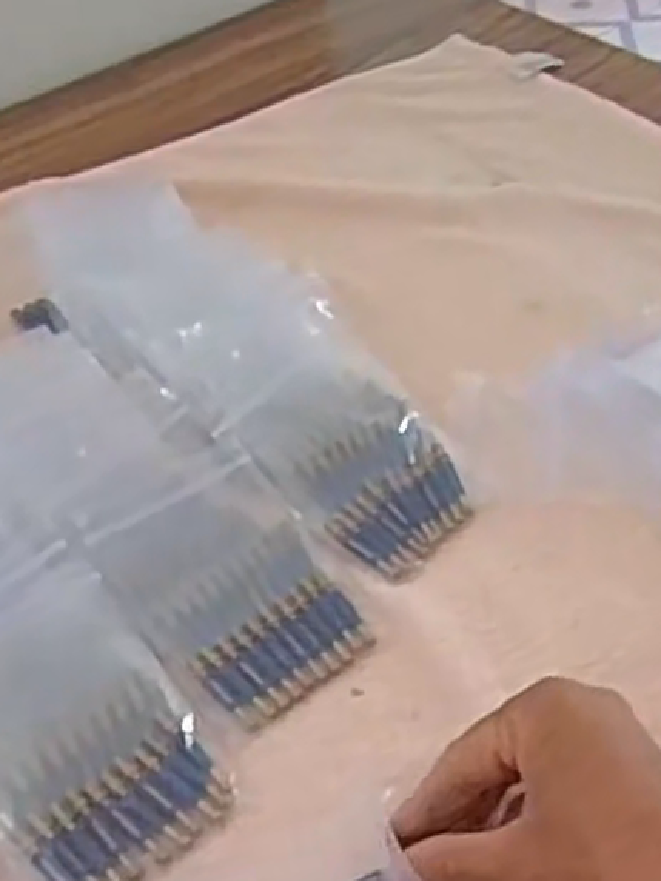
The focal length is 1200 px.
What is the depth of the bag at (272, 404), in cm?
57.8
